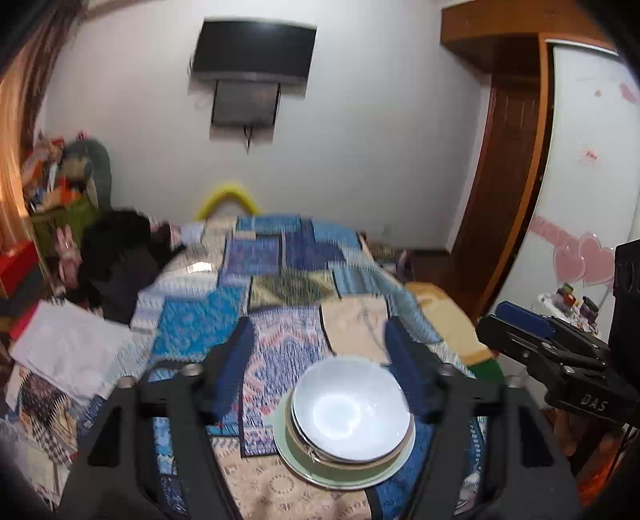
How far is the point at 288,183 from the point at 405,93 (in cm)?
115.1

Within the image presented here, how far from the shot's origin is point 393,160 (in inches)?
69.17

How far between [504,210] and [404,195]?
0.922 meters

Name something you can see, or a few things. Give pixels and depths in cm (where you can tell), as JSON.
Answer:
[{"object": "wooden door", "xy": [507, 180], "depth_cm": 157.7}, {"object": "brown-rimmed bowl", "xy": [303, 444], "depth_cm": 20.4}, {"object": "white bowl", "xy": [350, 412], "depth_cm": 27.8}, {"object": "pale green plate", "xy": [339, 475]}, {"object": "white cabinet", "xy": [592, 161]}, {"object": "patterned bedspread", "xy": [276, 303], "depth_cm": 57.2}]

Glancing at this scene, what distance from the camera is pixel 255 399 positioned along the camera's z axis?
327mm

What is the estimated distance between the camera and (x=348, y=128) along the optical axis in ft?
5.045

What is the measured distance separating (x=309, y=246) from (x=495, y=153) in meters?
2.017

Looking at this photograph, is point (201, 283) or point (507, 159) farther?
point (507, 159)

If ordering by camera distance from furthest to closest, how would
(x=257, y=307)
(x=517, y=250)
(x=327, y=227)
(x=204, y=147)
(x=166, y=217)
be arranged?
(x=166, y=217) → (x=204, y=147) → (x=517, y=250) → (x=327, y=227) → (x=257, y=307)

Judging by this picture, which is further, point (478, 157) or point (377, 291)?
point (478, 157)

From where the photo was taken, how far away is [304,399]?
10.10 inches

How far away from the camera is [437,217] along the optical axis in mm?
2185

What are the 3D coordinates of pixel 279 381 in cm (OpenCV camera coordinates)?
(-6.8, 20.0, 36.1)

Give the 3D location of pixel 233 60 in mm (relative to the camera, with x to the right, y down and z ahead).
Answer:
(-516, -1173, 1034)

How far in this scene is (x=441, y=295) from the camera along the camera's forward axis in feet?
1.965

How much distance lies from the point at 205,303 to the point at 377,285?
19.03 inches

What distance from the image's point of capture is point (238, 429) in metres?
0.274

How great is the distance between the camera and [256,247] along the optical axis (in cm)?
85.0
